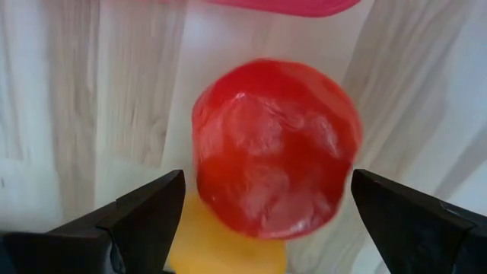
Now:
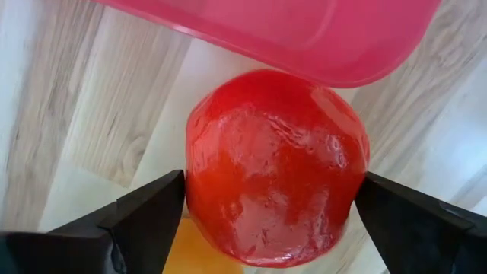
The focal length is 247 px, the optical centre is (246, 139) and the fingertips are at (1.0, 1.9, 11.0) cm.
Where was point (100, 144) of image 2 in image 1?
[127, 132]
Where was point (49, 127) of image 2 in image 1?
[80, 126]
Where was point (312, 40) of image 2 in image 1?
out of view
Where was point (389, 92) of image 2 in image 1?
[401, 14]
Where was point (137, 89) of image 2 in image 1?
[146, 74]
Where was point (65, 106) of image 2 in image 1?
[89, 105]
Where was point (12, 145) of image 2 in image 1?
[55, 149]
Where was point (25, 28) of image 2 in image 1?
[38, 39]
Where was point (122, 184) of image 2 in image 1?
[153, 166]
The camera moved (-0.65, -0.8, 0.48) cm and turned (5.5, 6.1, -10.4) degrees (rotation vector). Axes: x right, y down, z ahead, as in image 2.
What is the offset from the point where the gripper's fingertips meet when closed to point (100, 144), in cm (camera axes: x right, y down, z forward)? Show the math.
In image 1: (127, 132)
Lens distortion: small
With the camera's turn undone = (127, 132) rotated by (-5.5, -6.1, 10.4) degrees = (94, 131)
Parallax in y = 131 - 144 = -13 px
Pixels from centre = 131 - 139 = -8 px
Depth = (focal length * move down - pixels from centre * move ahead) / parallax = (247 * (-0.8) - (-8) * 0.48) / (-13) = (-197.6 - (-3.84)) / (-13) = -193.76 / (-13) = 14.9 cm
Right of the camera = (x - centre x) * depth / focal length = (100 - 246) * 14.9 / 247 = -8.8 cm
Down from the camera = (y - centre y) * depth / focal length = (144 - 139) * 14.9 / 247 = 0.3 cm
Offset = (right, down, depth) - fingertips = (-8.8, 0.3, 14.9) - (1.0, 1.9, 11.0) = (-9.8, -1.6, 3.9) cm
Between the fingers? no
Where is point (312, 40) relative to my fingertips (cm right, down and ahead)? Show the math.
In image 1: out of view, so can't triangulate
Estimated depth ~ 12.7 cm
Right of the camera = (x - centre x) * depth / focal length = (312 - 246) * 12.7 / 247 = 3.4 cm
Down from the camera = (y - centre y) * depth / focal length = (40 - 139) * 12.7 / 247 = -5.1 cm
Offset = (right, down, depth) - fingertips = (3.4, -5.1, 12.7) - (1.0, 1.9, 11.0) = (2.4, -7.0, 1.7) cm
Between the fingers? no
